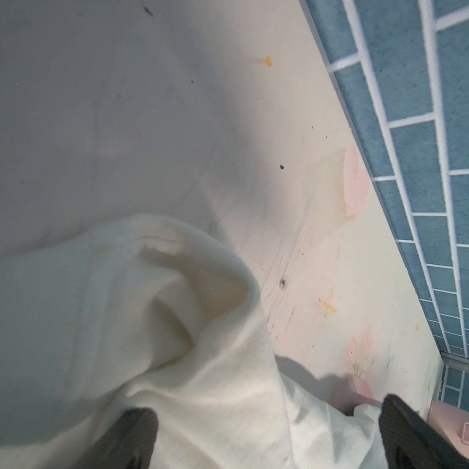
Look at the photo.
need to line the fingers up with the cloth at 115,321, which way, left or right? left
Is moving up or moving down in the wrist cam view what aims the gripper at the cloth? up
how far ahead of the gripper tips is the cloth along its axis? 7 mm
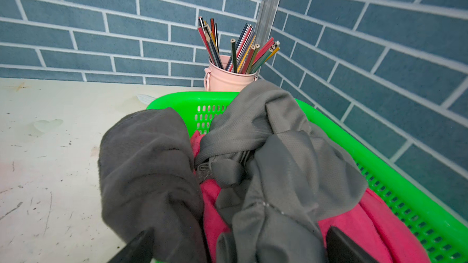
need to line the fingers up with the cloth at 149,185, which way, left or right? left
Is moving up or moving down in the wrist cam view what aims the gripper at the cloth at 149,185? up
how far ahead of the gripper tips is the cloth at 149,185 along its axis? 19 mm
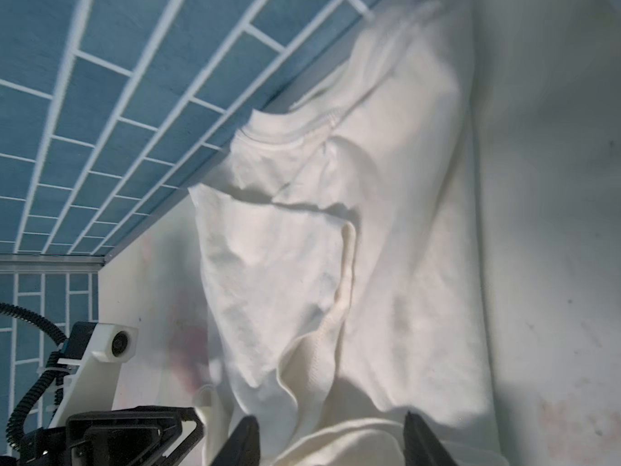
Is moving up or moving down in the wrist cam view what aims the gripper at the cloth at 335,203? up
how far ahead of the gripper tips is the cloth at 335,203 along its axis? 144 mm
